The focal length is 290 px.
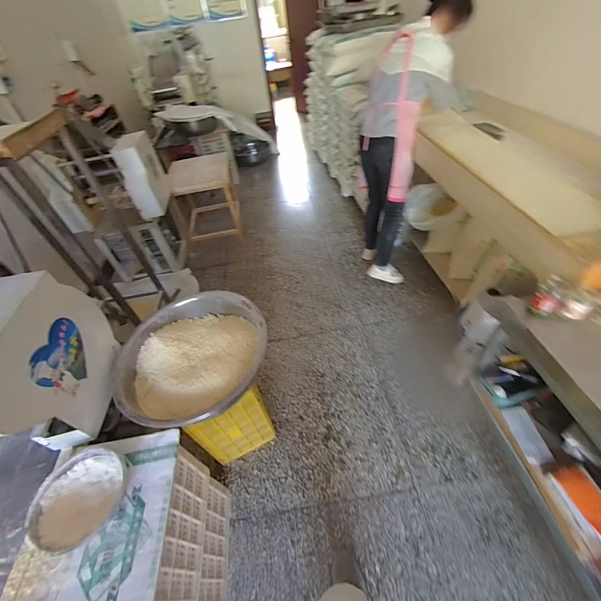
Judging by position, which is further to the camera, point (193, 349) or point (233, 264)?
point (233, 264)

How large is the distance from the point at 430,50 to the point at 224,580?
96.22 inches

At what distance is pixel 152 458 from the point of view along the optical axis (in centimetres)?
84.1

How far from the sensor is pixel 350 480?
1236 mm

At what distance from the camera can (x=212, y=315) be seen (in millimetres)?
1247

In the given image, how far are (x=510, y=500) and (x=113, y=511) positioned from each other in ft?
4.486

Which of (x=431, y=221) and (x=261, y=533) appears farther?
(x=431, y=221)

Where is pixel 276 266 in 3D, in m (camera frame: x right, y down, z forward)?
(-0.194, -0.276, 2.385)

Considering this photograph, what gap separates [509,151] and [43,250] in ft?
8.258

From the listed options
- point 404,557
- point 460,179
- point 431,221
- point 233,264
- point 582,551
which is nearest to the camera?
point 582,551

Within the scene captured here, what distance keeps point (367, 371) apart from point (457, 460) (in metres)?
0.554

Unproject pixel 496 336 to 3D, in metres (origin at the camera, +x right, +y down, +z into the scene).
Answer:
(0.690, 0.126, 1.034)

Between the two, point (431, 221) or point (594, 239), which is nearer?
point (594, 239)

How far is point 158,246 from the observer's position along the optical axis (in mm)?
2094

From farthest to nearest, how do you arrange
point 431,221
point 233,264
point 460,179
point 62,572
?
point 233,264 → point 431,221 → point 460,179 → point 62,572

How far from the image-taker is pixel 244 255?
8.265 ft

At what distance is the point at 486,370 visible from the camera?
1119 millimetres

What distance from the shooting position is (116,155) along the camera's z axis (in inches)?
66.96

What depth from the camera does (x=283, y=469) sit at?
1288 mm

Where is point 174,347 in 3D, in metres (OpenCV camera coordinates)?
(-0.453, 0.169, 1.054)

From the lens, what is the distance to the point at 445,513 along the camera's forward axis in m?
1.129

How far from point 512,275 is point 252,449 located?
158.2cm

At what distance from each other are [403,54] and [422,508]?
83.04 inches
